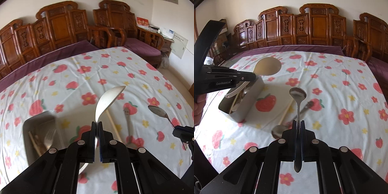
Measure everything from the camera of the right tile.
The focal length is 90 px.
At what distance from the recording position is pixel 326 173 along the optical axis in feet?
0.129

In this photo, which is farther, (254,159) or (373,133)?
(373,133)

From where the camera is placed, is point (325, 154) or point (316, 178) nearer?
point (325, 154)

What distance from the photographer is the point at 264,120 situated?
0.269 m

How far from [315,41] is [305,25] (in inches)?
10.44

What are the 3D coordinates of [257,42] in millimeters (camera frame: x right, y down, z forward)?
(-595, -938, 1294)

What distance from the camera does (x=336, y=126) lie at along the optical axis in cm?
21.8

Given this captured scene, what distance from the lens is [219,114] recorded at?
312 millimetres

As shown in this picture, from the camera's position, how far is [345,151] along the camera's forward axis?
2.19 inches

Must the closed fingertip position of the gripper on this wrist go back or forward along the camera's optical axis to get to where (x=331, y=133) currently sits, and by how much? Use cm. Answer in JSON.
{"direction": "forward", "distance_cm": 8.4}

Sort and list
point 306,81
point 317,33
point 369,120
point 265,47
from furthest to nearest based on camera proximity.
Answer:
point 265,47 > point 317,33 > point 306,81 > point 369,120

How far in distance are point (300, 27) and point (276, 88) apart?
1096 millimetres

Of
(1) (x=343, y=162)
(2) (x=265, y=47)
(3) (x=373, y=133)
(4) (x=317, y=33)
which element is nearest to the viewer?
(1) (x=343, y=162)

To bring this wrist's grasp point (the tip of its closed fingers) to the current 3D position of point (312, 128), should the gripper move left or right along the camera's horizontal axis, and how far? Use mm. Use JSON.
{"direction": "right", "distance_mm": 46}

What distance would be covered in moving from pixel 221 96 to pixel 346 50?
113.0cm

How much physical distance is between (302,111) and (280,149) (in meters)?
0.207

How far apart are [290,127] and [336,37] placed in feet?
3.914

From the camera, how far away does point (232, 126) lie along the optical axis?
26.5cm

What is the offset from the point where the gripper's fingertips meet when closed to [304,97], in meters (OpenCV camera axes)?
(0.010, -0.041, 0.015)

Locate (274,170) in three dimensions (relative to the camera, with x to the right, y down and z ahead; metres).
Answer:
(-0.012, 0.047, 0.044)

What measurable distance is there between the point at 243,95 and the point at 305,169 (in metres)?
0.334

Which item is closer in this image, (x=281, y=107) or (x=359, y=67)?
(x=281, y=107)

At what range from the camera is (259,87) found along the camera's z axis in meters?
0.347

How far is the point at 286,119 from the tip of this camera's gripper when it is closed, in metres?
0.137

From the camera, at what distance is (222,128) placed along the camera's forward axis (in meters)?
0.265

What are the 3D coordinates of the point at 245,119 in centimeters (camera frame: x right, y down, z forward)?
(-15.6, 7.3, 28.0)

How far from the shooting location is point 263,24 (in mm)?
1088
